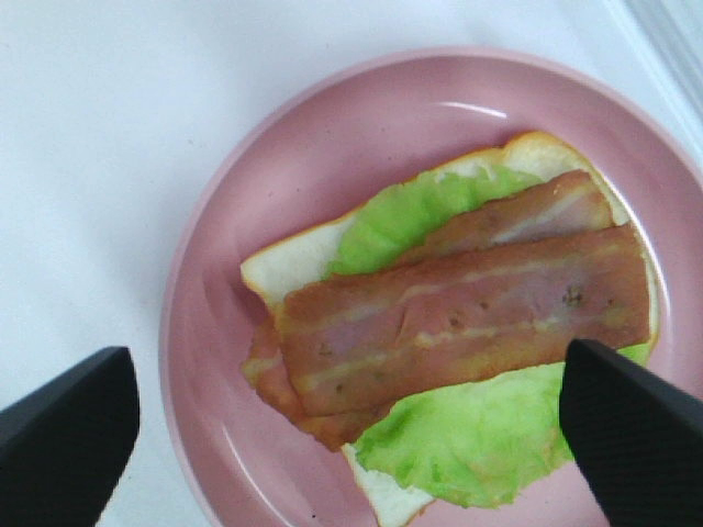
### What distance is the bacon at 375,339 from the camera at?
1) 11.3 centimeters 2) 28.8 centimeters 3) 18.0 centimeters
3)

### How far sideways must you move the gripper to be aligned with the bacon at 375,339?
Right 0.9 centimeters.

